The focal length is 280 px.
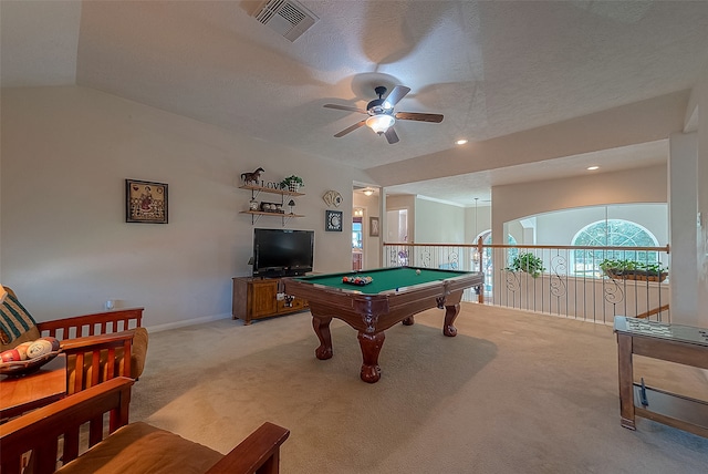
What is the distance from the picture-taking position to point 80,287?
9.42 feet

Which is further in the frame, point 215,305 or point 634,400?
point 215,305

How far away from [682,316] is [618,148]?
2107mm

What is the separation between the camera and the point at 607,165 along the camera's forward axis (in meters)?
4.66

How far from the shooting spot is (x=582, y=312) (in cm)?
544

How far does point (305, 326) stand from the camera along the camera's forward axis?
3.61m

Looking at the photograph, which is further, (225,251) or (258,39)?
(225,251)

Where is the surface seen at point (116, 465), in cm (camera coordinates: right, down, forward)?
(-78, 75, 92)

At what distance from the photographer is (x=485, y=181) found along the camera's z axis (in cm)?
581

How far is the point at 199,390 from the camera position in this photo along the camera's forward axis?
2.06 meters

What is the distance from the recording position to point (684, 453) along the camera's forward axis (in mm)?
1471

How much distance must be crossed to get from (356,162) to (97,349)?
4.59m

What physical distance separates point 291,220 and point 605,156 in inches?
192

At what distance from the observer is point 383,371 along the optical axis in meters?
2.35

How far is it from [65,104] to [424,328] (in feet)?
14.9

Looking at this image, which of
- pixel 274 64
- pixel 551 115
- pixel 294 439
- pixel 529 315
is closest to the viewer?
pixel 294 439

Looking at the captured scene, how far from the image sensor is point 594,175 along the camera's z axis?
17.4ft

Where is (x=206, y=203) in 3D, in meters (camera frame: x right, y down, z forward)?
(-1.98, -0.45, 3.75)

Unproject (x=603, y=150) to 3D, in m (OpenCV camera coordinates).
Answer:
(3.23, -1.12, 3.62)

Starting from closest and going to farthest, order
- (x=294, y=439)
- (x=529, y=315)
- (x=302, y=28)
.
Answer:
(x=294, y=439)
(x=302, y=28)
(x=529, y=315)

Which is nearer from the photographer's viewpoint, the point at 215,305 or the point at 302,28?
the point at 302,28

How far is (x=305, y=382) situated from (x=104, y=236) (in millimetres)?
2708

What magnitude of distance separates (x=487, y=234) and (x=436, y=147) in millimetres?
6215
